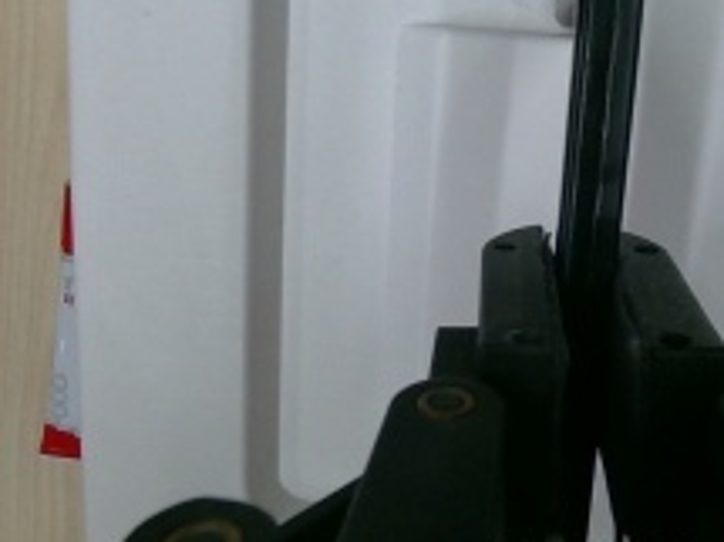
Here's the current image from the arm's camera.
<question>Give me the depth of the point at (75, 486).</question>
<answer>About 33.1 cm</answer>
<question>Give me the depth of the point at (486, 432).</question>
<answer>About 6.8 cm</answer>
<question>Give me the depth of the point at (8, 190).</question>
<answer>About 30.3 cm</answer>
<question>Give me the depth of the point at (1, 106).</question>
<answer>About 29.6 cm</answer>
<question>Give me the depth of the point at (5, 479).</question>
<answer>About 33.5 cm</answer>
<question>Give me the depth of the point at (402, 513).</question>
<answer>About 5.9 cm</answer>
